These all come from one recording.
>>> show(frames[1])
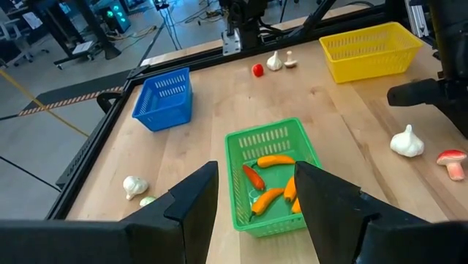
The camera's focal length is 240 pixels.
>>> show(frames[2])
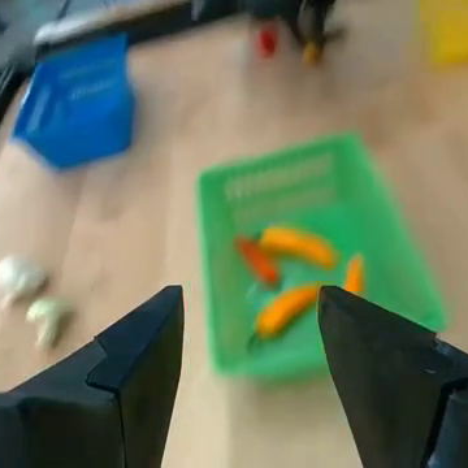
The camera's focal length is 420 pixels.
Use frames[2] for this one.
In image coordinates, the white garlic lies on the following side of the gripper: left.
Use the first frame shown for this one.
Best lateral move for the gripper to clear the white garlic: left.
